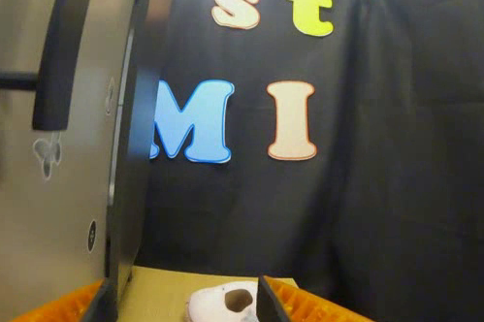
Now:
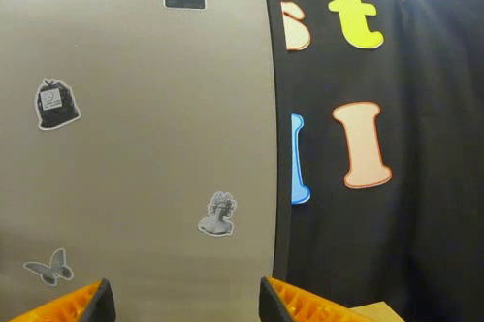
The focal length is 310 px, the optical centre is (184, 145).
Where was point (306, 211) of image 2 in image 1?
[225, 173]
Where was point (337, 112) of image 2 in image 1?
[271, 88]
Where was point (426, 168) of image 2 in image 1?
[356, 151]
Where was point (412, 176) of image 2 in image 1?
[340, 156]
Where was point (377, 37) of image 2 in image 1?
[327, 27]
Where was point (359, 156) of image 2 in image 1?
[286, 130]
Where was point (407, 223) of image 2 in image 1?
[331, 203]
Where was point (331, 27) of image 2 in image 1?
[282, 13]
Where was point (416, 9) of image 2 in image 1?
[374, 6]
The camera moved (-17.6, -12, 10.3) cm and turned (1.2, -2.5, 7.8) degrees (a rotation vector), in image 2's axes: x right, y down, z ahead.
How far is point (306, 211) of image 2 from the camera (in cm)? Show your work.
Match in image 1: (225, 173)
Lens distortion: too large to triangulate
Depth ≈ 82.2 cm
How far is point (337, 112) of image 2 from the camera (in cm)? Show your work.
Match in image 1: (271, 88)
Lens distortion: too large to triangulate
Depth ≈ 86.5 cm
